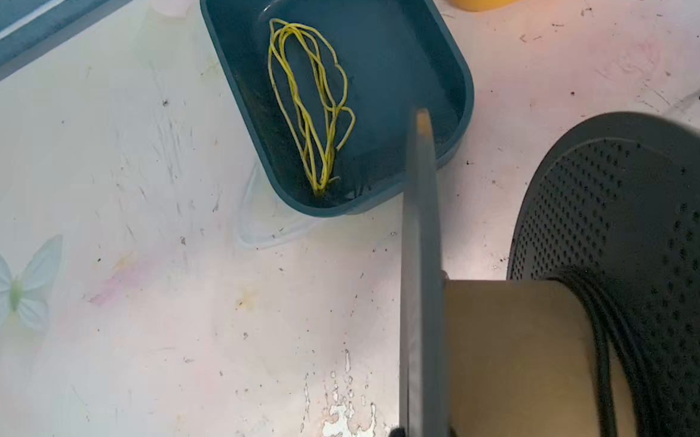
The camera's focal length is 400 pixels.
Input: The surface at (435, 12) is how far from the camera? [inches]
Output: 11.2 in
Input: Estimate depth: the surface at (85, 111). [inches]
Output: 18.7 in
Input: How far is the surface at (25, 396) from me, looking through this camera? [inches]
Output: 17.5 in
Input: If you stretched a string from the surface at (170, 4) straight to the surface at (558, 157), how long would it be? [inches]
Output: 17.6 in
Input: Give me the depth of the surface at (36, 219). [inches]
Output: 18.7 in
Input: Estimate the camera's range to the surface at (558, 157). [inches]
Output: 5.9 in
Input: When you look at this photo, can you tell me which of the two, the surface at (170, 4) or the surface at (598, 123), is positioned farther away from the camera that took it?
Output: the surface at (170, 4)
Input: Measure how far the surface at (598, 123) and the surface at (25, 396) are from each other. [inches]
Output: 21.1 in
